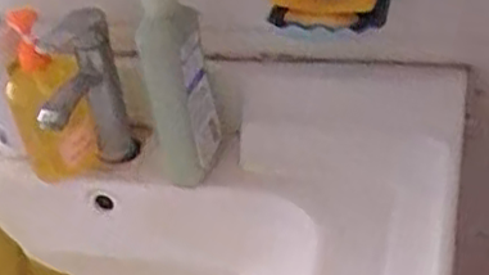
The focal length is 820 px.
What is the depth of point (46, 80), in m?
0.894
